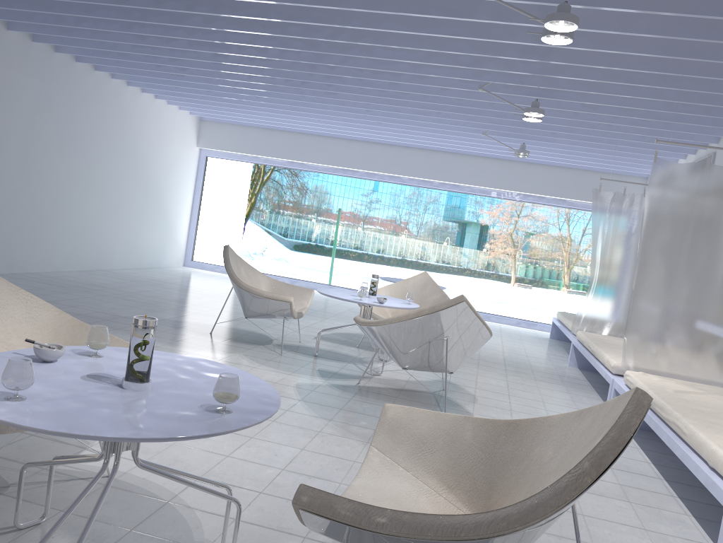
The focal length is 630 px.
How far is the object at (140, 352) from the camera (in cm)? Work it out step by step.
Endpoints: (144, 315), (135, 390)
Real size ~ 19.7 cm
Apparent size = sqrt((144 - 135)**2 + (390 - 315)**2) = 76 px
Distance = focal length * real size / apparent size = 630 * 19.7 / 76 = 163.3 cm
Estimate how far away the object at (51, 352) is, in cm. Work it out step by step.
Endpoints: (33, 351), (65, 351)
Real size ~ 9.0 cm
Apparent size = 65 - 33 = 32 px
Distance = focal length * real size / apparent size = 630 * 9.0 / 32 = 177.2 cm
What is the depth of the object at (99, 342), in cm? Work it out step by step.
Endpoints: (97, 325), (97, 357)
Real size ~ 9.8 cm
Apparent size = 357 - 325 = 32 px
Distance = focal length * real size / apparent size = 630 * 9.8 / 32 = 192.9 cm
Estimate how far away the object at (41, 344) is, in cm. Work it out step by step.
Endpoints: (24, 340), (57, 348)
Real size ~ 9.4 cm
Apparent size = sqrt((57 - 24)**2 + (348 - 340)**2) = 34 px
Distance = focal length * real size / apparent size = 630 * 9.4 / 34 = 174.2 cm
